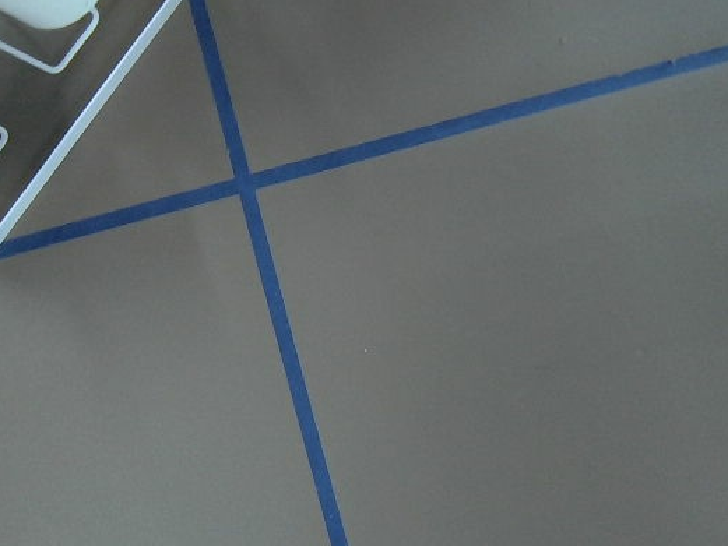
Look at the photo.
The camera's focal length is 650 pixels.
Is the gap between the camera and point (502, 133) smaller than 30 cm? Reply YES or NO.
NO
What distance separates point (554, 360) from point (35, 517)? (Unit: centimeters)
Estimated: 32.8 cm.
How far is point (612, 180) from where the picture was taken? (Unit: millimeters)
Roughly 399 mm.
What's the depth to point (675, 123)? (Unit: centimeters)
It's roughly 40.1 cm from the lens.
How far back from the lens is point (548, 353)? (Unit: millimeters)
Its depth is about 399 mm.
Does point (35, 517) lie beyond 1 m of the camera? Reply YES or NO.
NO
